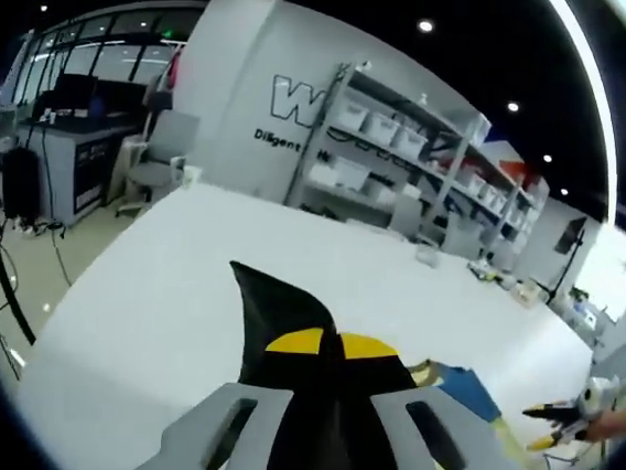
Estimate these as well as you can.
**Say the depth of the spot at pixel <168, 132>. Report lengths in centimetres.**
169.5 cm

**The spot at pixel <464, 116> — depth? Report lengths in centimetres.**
224.5 cm

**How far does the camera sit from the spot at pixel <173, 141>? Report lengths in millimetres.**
1730 mm

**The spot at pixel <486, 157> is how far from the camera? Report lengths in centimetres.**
221.3 cm

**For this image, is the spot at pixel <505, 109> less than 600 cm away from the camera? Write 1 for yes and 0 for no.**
1

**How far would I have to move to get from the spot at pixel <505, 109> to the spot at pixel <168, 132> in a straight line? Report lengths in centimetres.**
474.6 cm

